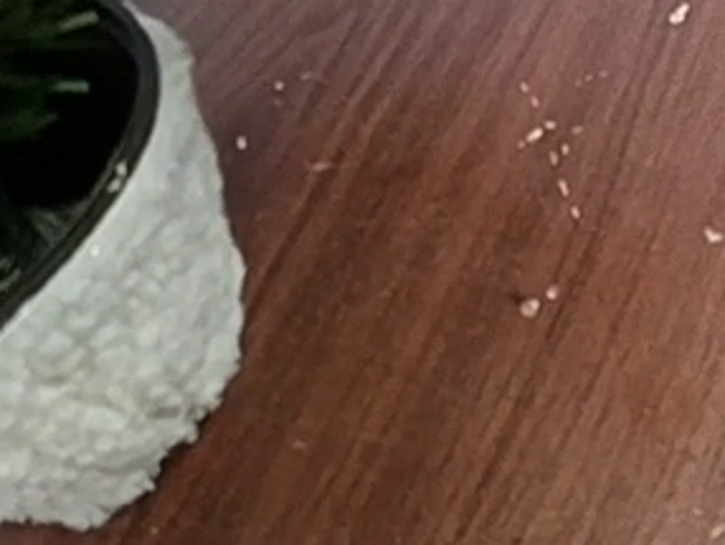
| sensor-to-point at (685, 381) distance | 15.8 cm |
| the point at (244, 59) z-depth | 24.1 cm |
| sensor-to-point at (500, 133) distance | 20.4 cm |
| distance camera to the point at (452, 447) | 16.0 cm |
| the point at (427, 219) distance to camera | 19.3 cm |
| camera range to the point at (8, 389) | 11.3 cm |
| distance camera to the point at (297, 310) | 18.6 cm |
